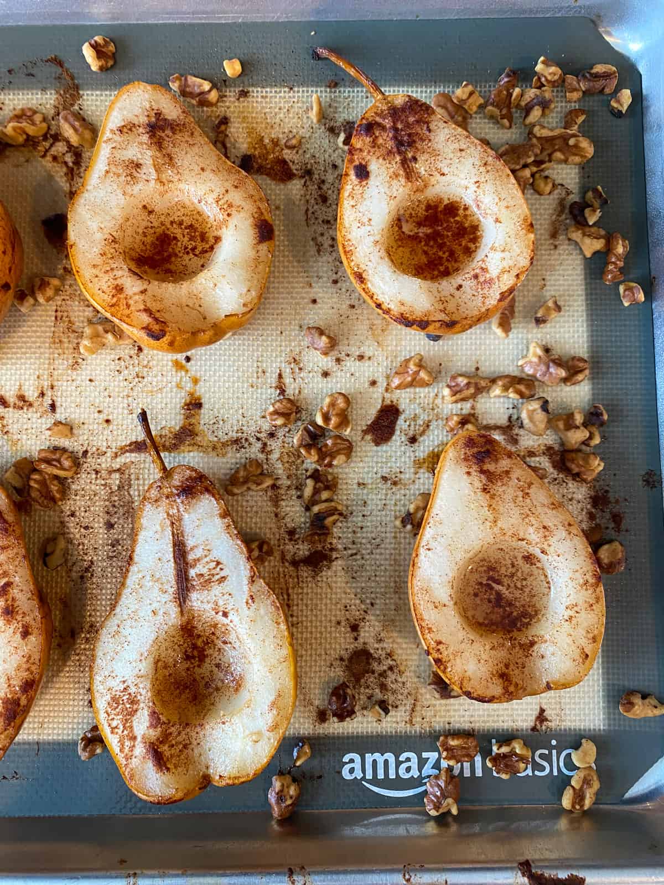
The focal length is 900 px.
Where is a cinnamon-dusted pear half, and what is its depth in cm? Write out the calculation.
Location: (190, 648)
Opposite edges: (141, 411), (195, 794)
Apparent size = √((195 − 141)² + (794 − 411)²) = 387 px
Actual size ≈ 13.9 cm
Distance from the camera = focal length × actual size / apparent size = 900 × 13.9 / 387 = 32.3 cm
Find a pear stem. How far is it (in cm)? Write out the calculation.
Location: (349, 70)
Opposite edges: (316, 47), (384, 95)
Apparent size = √((384 − 316)² + (95 − 47)²) = 83 px
Actual size ≈ 3.2 cm
Distance from the camera = focal length × actual size / apparent size = 900 × 3.2 / 83 = 34.7 cm
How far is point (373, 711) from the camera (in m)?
0.355
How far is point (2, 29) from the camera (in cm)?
36.4
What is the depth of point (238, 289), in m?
0.328
